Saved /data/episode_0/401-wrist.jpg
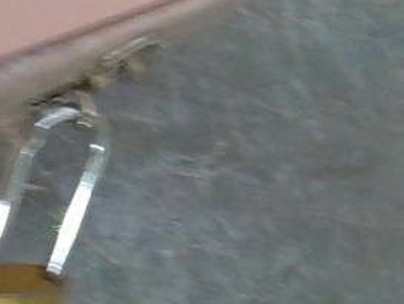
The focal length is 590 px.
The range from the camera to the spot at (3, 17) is 0.08 m.
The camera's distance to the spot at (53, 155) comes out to 0.19 m.
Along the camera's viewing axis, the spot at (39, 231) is 0.17 m out.
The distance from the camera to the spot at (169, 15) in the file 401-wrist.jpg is 0.11 m.
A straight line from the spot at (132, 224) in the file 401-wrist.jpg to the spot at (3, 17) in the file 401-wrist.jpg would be 0.13 m long.
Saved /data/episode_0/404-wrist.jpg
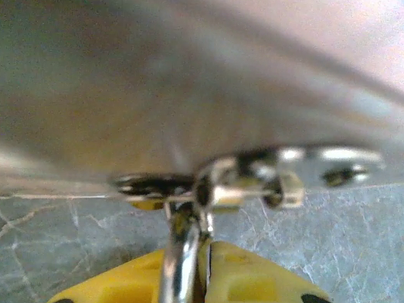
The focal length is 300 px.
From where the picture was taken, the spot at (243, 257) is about 0.08 m away.
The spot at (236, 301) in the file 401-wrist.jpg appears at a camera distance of 0.23 m.
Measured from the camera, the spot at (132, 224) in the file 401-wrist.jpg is 0.20 m away.
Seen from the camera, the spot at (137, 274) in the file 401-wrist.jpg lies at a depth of 0.20 m.
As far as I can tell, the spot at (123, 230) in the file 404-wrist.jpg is 0.10 m from the camera.
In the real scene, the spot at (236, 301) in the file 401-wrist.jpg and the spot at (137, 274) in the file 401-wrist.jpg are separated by 0.05 m, point to point.
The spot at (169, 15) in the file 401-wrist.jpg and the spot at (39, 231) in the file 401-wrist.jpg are 0.09 m apart.
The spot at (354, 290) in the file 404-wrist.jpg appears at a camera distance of 0.17 m.
